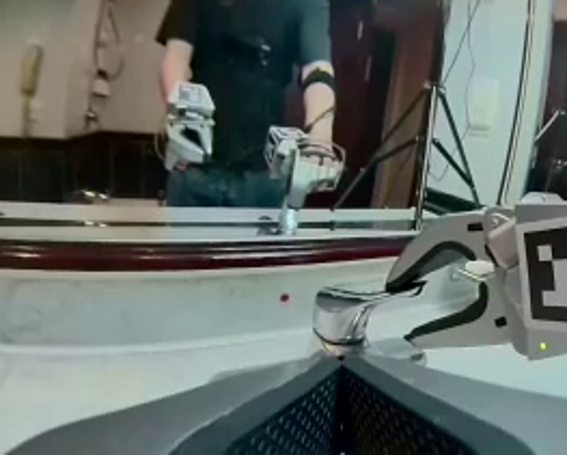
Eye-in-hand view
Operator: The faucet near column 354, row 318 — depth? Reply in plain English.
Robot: I'd say 0.307 m.
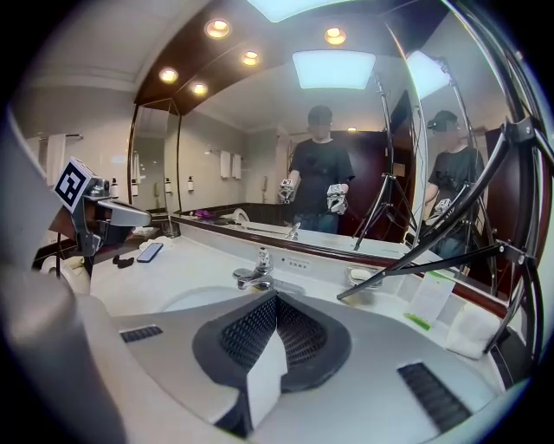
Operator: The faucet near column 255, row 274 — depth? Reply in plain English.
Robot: I'd say 0.359 m.
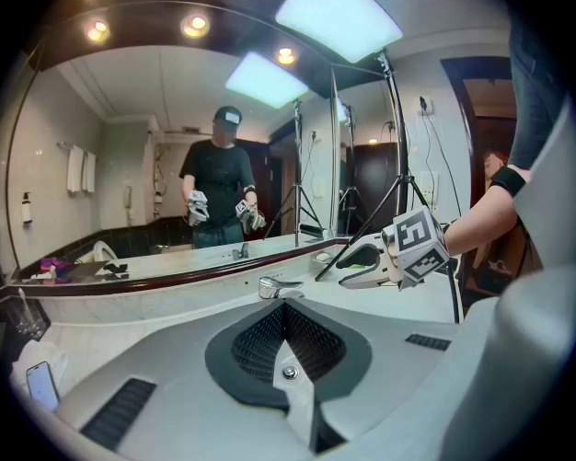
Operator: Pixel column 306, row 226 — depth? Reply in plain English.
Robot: I'd say 1.162 m.
